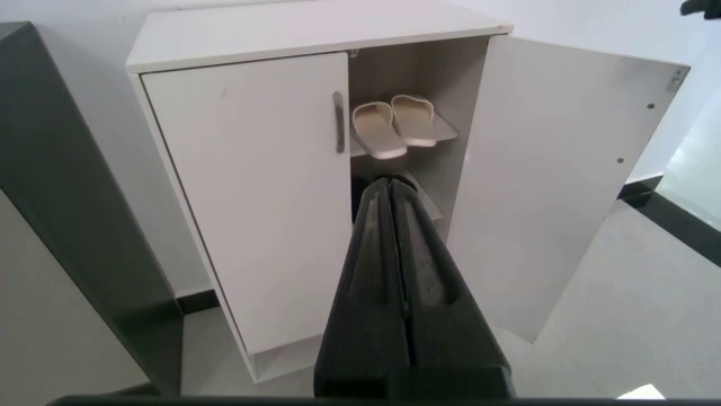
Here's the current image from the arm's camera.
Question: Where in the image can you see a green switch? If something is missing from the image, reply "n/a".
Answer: n/a

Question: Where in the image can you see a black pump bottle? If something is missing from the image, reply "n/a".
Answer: n/a

